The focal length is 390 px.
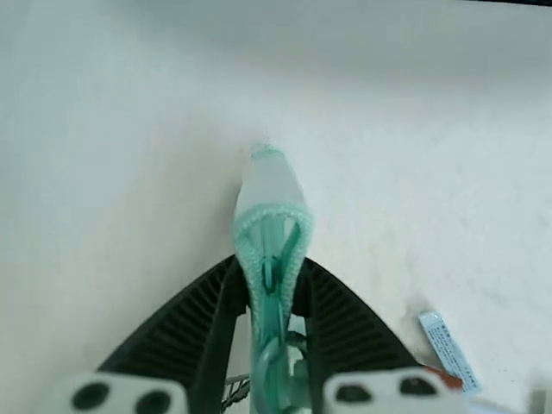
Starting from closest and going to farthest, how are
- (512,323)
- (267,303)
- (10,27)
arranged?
(267,303)
(512,323)
(10,27)

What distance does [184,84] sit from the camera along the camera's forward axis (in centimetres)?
33.3

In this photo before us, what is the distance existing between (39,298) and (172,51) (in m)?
0.238

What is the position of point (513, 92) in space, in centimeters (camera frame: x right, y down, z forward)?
(16.7, -8.4, 28.5)

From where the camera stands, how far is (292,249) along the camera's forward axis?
127mm

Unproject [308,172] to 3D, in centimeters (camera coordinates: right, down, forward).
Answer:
(1.8, -2.8, 30.3)

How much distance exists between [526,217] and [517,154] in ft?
0.149

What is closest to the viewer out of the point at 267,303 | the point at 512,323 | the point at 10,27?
the point at 267,303

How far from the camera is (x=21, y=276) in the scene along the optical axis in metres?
0.333

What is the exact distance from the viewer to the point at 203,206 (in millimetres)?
313

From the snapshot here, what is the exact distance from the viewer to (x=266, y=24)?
12.93 inches

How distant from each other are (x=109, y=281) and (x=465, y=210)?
0.916 ft

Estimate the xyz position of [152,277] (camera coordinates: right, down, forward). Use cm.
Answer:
(-10.6, 5.6, 31.1)

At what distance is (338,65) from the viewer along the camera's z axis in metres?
0.312

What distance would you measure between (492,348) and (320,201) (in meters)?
0.154

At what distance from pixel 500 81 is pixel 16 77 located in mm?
420

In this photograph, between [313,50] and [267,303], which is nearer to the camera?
[267,303]

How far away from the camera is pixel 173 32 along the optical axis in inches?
13.34

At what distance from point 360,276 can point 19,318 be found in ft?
0.934

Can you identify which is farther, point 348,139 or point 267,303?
point 348,139

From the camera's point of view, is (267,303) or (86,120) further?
(86,120)

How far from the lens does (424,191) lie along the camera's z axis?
285 mm

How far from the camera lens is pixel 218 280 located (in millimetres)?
118
